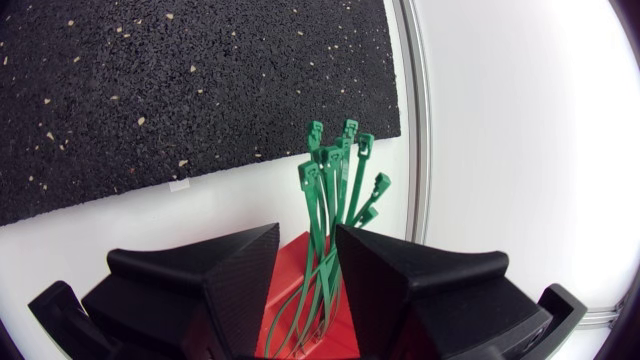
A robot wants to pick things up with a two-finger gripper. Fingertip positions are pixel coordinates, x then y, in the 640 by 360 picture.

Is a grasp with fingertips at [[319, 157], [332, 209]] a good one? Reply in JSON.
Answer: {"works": false, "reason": "finger_hits_object"}

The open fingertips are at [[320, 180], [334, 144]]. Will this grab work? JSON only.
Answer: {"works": false, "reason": "finger_hits_object"}

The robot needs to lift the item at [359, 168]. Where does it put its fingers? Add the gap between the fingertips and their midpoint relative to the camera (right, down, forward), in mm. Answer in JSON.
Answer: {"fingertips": [[311, 175], [340, 172]], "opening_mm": 28, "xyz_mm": [10, 4, 142]}

